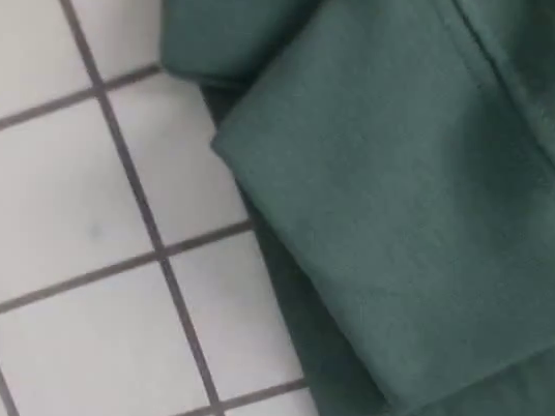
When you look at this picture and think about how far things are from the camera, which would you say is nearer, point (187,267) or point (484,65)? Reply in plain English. Point (484,65) is the nearer one.
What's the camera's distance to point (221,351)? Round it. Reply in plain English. Maybe 22cm.
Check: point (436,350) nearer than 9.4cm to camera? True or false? False.
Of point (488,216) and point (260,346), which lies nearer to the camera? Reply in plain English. It looks like point (488,216) is nearer.
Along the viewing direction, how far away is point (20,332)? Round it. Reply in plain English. About 22cm.
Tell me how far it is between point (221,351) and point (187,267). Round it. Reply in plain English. Estimated: 2cm.
